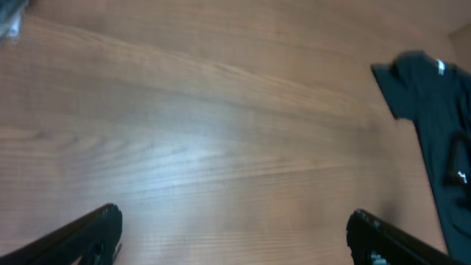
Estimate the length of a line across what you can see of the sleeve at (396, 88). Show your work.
True size ≈ 15.4 cm
Edges: (391, 65), (404, 118)
Apparent size = sqrt((404 - 391)^2 + (118 - 65)^2) = 55 px
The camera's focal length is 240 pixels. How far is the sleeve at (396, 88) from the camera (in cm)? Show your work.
Depth = focal length * true size / apparent size = 240 * 15.4 / 55 = 67.2 cm
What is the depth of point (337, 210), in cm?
44.4
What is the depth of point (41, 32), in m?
0.323
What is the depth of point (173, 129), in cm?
36.0
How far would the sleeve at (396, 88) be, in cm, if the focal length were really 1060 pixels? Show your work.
Depth = focal length * true size / apparent size = 1060 * 15.4 / 55 = 296.8 cm
